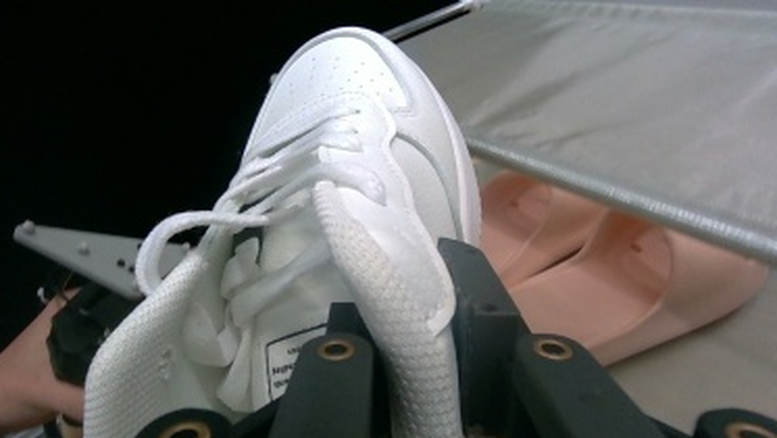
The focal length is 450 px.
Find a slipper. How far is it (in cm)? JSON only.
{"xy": [646, 284], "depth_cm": 36.6}
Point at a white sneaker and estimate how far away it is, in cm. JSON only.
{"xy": [353, 184], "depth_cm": 10.5}
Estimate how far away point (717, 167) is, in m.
0.220
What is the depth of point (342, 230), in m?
0.086
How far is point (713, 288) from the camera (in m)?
0.336
